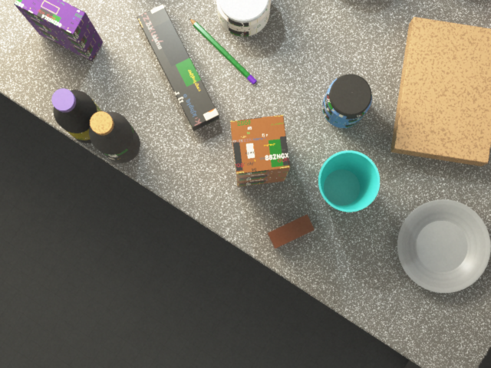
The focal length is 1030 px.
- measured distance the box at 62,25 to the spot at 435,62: 0.56 m
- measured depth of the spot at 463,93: 1.58 m
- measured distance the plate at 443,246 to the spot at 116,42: 0.60 m
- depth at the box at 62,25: 1.44 m
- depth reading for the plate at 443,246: 1.60 m
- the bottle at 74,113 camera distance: 1.43 m
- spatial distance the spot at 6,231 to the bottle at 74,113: 0.97 m
